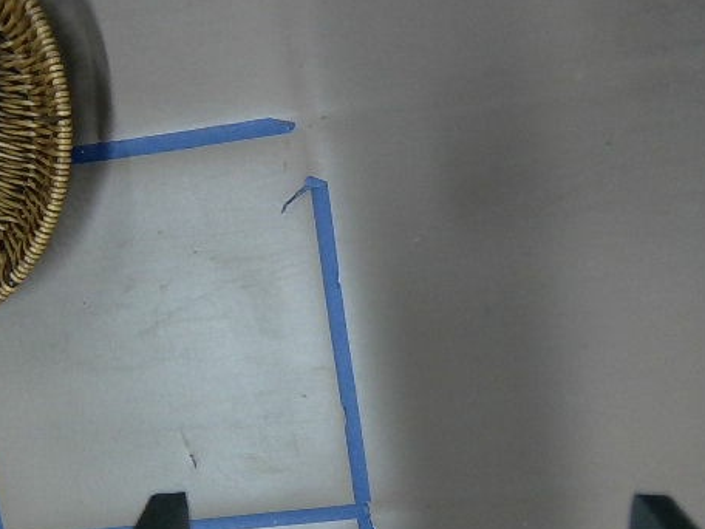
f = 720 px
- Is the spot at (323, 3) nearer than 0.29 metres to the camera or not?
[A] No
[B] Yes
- A
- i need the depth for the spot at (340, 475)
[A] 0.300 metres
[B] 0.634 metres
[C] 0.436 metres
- C
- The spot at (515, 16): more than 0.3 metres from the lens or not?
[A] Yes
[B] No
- A
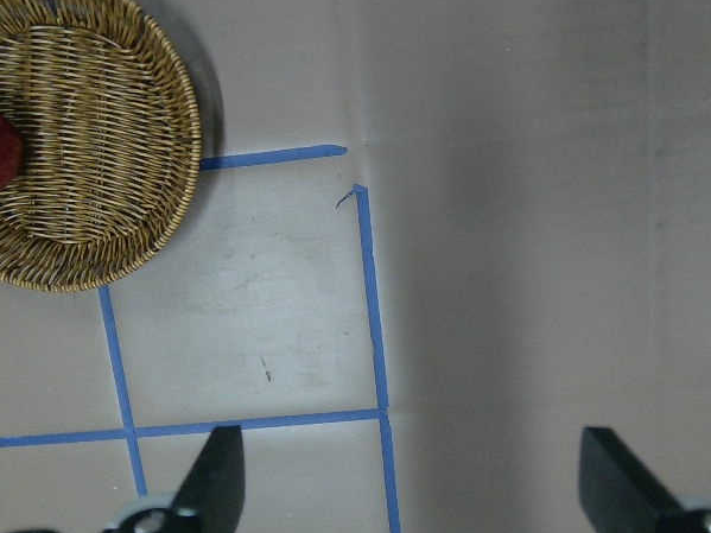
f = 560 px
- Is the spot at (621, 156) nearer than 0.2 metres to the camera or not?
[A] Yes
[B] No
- B
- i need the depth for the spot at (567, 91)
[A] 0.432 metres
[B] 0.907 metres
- A
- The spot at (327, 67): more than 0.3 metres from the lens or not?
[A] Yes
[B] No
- A
